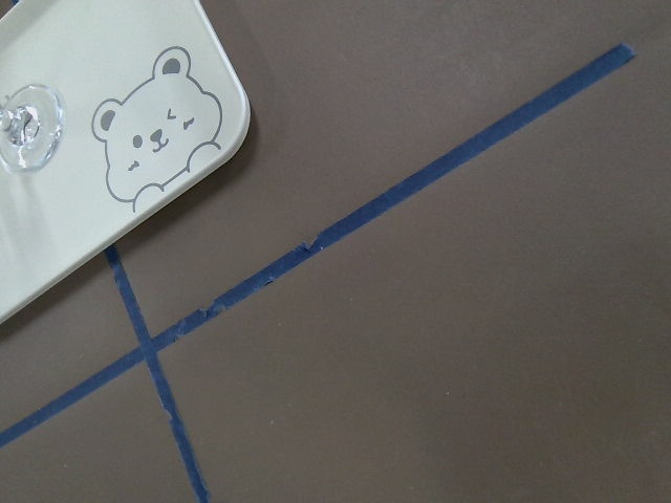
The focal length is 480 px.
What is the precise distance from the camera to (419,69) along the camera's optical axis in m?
0.274

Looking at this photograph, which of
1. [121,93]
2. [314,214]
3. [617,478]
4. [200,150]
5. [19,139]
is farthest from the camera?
[19,139]

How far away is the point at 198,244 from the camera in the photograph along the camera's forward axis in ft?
1.032

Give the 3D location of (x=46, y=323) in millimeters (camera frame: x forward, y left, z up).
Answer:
(355, 213, -54)

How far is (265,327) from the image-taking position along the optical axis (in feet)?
0.956

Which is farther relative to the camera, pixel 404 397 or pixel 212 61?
pixel 212 61

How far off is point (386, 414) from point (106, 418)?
195mm

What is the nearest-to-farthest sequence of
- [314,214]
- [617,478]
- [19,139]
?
[617,478], [314,214], [19,139]

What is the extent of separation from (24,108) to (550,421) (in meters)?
0.428

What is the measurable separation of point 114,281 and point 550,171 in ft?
0.933

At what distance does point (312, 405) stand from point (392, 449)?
5.0 centimetres

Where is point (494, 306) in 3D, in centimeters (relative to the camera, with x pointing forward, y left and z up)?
(24.7, -8.0, -2.9)

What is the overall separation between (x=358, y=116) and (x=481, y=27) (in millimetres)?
82

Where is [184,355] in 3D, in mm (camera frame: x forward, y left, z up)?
(310, 98, -68)

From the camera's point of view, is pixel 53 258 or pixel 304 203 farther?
pixel 53 258

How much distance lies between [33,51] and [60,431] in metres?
0.297

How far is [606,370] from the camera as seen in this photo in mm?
227

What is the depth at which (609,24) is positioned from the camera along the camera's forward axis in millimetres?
242

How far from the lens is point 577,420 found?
0.751 feet

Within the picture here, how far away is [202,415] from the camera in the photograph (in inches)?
11.83

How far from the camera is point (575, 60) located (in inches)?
9.67

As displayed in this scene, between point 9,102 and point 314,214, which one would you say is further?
point 9,102

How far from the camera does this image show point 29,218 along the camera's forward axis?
370 mm
